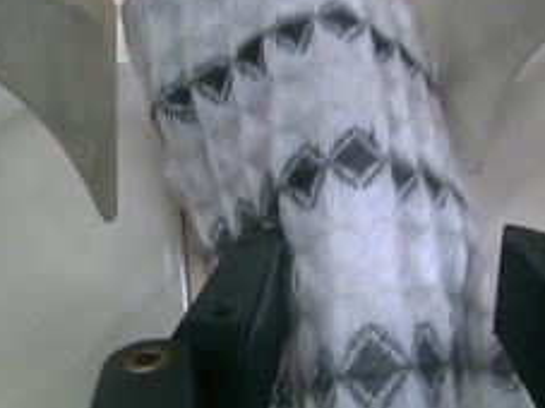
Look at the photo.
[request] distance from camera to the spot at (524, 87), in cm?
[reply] approximately 15.9 centimeters
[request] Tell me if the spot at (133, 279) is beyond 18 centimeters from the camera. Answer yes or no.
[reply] no
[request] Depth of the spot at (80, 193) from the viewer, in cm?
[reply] approximately 14.9 centimeters
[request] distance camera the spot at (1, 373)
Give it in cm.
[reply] approximately 12.5 centimeters
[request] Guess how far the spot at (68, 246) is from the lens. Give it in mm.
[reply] approximately 141 millimeters
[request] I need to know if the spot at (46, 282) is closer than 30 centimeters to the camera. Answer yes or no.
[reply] yes
